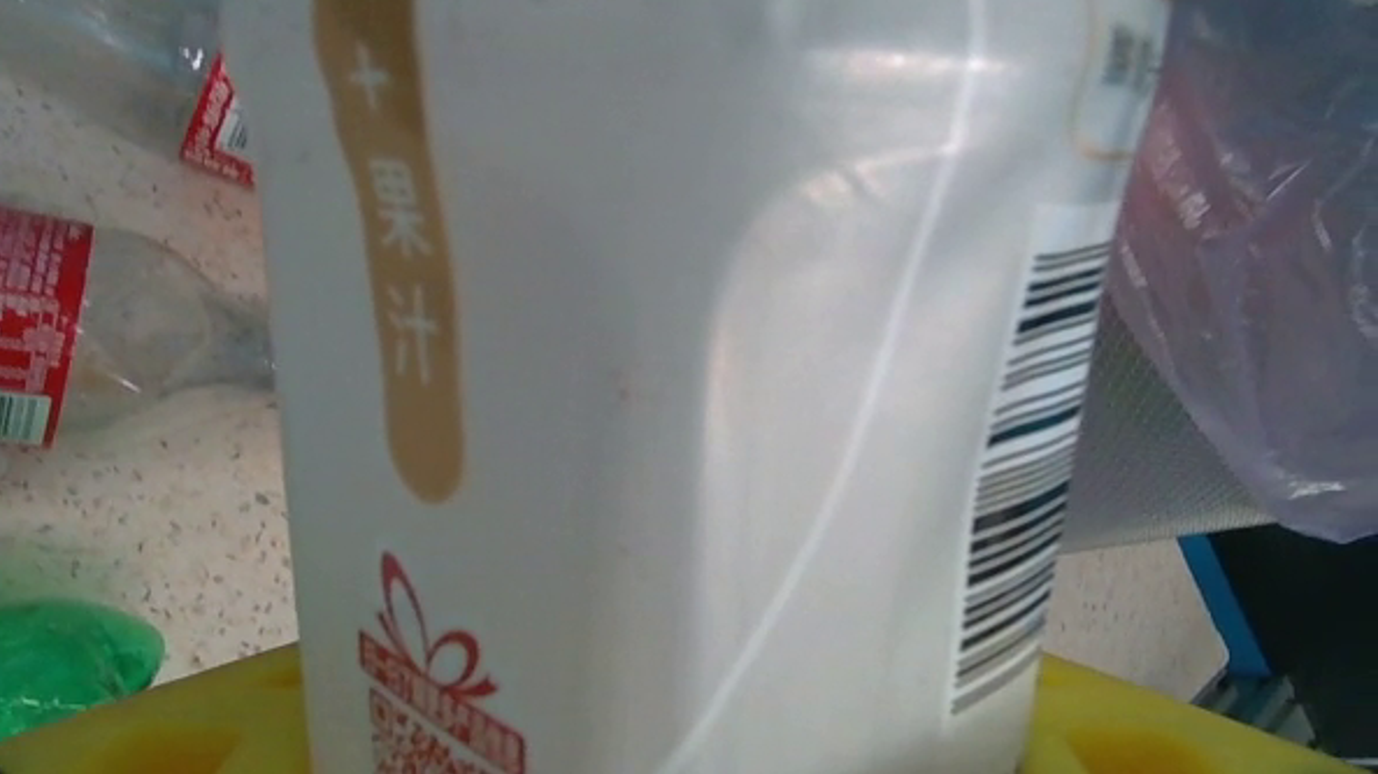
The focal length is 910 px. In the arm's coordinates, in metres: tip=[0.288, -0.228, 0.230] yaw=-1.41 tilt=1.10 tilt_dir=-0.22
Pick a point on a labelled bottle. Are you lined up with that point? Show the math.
Labelled bottle: at (38, 326)
Going straight down, the gripper lands at: (646, 682)
Error right in the picture ≈ -0.069 m
Error up in the picture ≈ 0.092 m
Picture right, in the arm's axes = (cos(yaw), sin(yaw)) = (cos(-1.41), sin(-1.41)) = (0.160, -0.987)
Picture up, in the arm's axes = (-sin(yaw), cos(yaw)) = (0.987, 0.160)
Move = error right × picture right + error up × picture up = -0.069 × (0.160, -0.987) + 0.092 × (0.987, 0.160) = (0.080, 0.083) m
Target = tip + move = (0.288, -0.228) + (0.080, 0.083) = (0.368, -0.145) m
Length of the move = √(0.080² + 0.083²) = 0.115 m
Lined up (within 0.02 m)? 0.115 ≥ 0.02, so no
